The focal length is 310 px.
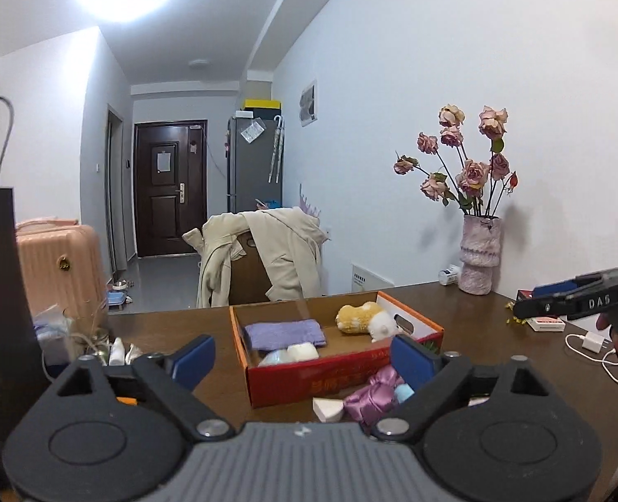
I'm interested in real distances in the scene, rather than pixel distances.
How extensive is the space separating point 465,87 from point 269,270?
3.505 feet

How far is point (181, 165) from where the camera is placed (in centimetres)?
435.3

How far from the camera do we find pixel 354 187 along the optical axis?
1781 mm

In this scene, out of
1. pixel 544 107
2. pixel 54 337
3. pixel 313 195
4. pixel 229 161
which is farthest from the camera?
pixel 229 161

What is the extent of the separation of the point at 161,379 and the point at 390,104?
154.2 cm

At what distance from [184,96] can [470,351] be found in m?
4.95

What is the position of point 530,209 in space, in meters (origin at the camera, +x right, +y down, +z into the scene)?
(0.655, -0.130, 0.732)

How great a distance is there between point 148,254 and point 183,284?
1619mm

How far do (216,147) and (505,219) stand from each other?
14.576 feet

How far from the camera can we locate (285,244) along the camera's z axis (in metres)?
1.31

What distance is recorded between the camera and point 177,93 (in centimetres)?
402.0

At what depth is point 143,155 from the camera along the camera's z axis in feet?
13.42

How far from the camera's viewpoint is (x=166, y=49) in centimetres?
272.4

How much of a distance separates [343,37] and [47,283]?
2.08 m

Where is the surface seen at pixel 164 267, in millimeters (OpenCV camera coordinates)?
(-1976, 215, 3873)

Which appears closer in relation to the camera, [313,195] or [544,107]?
[544,107]

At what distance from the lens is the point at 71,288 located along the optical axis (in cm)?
44.6

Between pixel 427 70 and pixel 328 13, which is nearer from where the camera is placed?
pixel 427 70

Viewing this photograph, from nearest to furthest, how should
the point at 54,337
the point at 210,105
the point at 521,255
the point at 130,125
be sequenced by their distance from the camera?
the point at 54,337 → the point at 521,255 → the point at 130,125 → the point at 210,105

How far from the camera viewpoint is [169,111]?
4.06m

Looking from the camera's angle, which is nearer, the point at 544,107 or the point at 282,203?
the point at 544,107

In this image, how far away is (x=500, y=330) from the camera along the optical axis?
0.61m

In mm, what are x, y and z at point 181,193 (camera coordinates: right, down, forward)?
(-1971, -910, 4431)
